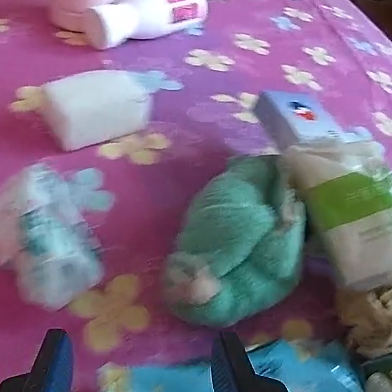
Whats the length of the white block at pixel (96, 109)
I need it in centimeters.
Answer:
approximately 6.7 centimeters
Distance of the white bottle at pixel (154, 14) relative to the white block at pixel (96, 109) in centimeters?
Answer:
approximately 14.9 centimeters
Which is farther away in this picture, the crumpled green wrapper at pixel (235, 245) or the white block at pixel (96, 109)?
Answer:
the white block
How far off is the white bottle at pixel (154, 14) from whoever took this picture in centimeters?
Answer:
approximately 33.4 centimeters
